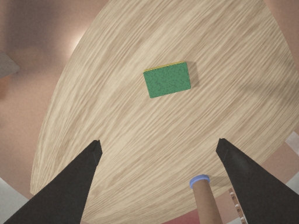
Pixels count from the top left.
[INFO] range the point at (176,211) to the sponge near (167,78): 31 inches
[INFO] the sponge near (167,78) camera range: 12 inches
[INFO] the point at (256,103) camera distance: 15 inches
[INFO] the point at (24,164) / the point at (213,11) distance: 111 inches
